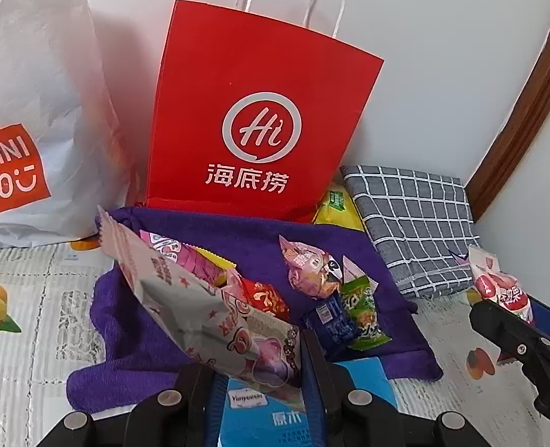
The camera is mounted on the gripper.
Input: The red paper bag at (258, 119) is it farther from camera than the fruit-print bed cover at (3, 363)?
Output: yep
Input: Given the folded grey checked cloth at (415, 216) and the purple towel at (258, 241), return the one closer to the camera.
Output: the purple towel
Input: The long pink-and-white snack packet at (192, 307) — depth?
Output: 0.083 m
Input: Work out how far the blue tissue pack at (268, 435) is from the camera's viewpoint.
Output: 0.170 m
